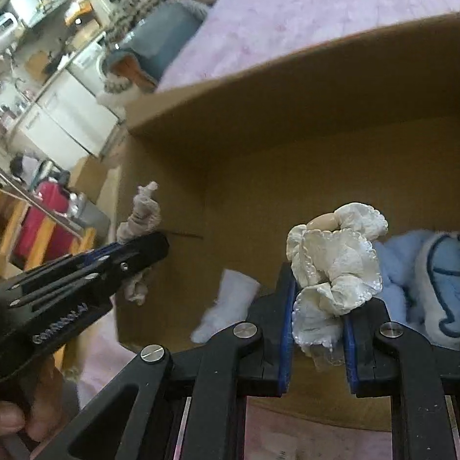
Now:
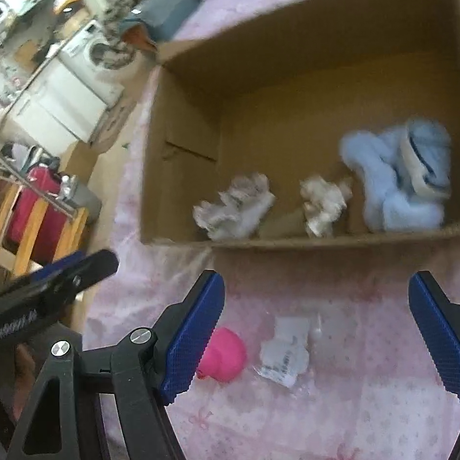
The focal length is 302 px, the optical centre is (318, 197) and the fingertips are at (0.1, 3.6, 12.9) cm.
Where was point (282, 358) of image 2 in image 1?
out of view
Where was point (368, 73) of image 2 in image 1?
[382, 143]
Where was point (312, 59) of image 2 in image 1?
[313, 124]
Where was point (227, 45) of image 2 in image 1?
[212, 106]
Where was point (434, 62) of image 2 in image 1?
out of view
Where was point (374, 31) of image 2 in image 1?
[393, 92]
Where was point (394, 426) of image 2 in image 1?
out of view
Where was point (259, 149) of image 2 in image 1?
[252, 230]
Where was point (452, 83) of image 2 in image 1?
out of view
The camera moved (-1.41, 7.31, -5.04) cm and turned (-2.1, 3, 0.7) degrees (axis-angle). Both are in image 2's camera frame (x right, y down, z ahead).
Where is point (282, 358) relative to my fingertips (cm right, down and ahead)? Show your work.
In image 1: out of view, so can't triangulate
Estimated depth ≈ 21.2 cm
Right of the camera ≈ -2.9 cm
Down from the camera ≈ 12.6 cm
Offset = (right, down, depth) − fingertips = (-2.9, 12.6, 21.2) − (0.1, 3.6, 12.9) = (-3.0, 9.0, 8.3) cm
Between the fingers? no
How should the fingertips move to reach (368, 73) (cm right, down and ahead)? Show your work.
In image 1: (382, 143)
Lens distortion: too large to triangulate
Estimated depth ≈ 27.8 cm
Right of the camera ≈ 4.9 cm
Down from the camera ≈ -12.3 cm
Offset = (right, down, depth) − fingertips = (4.9, -12.3, 27.8) − (0.1, 3.6, 12.9) = (4.8, -15.9, 14.9) cm
Between the fingers? no
